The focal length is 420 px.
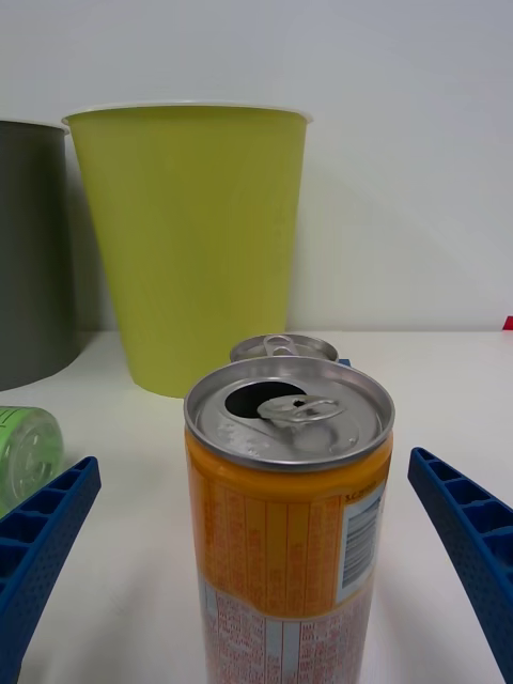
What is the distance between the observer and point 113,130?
0.280 metres

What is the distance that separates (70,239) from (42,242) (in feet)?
0.168

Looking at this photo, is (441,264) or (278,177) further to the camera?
(441,264)

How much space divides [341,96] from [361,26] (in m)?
0.061

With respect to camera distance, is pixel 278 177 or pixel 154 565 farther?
pixel 278 177

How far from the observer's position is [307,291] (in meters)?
0.515

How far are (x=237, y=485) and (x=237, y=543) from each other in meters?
0.016

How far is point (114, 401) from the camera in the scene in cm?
37.1

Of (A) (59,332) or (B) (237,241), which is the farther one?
(A) (59,332)

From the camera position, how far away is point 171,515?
0.807 feet

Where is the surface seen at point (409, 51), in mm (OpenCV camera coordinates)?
(153, -288, 409)

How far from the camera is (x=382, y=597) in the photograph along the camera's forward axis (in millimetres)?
197

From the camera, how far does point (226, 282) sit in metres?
0.333

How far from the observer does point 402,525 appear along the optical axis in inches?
9.35

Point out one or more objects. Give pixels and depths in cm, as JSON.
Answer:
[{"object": "orange can", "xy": [285, 514], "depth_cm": 8.6}, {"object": "gray bin", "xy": [31, 250], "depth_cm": 37.0}, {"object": "green-label bottle", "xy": [22, 450], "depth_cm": 22.7}, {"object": "light green bin", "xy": [191, 239], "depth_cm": 31.2}]

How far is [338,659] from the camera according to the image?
0.362 feet

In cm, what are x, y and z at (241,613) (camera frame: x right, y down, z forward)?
(-0.4, 6.9, 10.5)

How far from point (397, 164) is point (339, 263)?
0.402 feet
